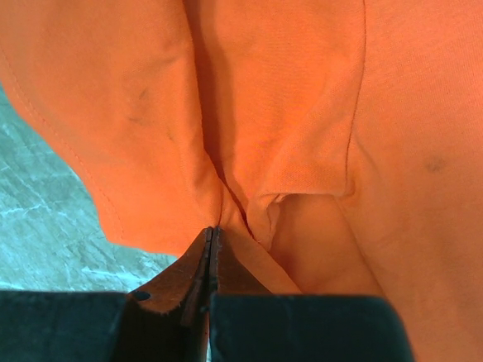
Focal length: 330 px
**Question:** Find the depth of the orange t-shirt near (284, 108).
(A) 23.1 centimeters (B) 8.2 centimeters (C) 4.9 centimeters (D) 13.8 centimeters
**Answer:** D

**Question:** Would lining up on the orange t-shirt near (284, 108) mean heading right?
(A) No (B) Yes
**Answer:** B

